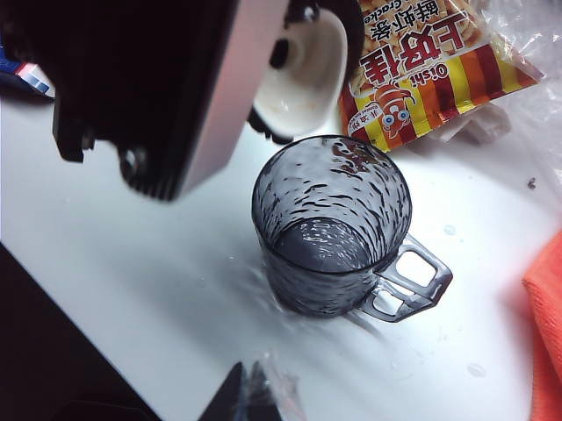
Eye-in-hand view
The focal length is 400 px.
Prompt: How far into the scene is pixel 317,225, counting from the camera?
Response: Depth: 0.280 m.

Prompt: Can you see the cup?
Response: Yes

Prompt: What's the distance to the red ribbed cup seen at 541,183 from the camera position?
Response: This image doesn't seem to have a red ribbed cup in it.

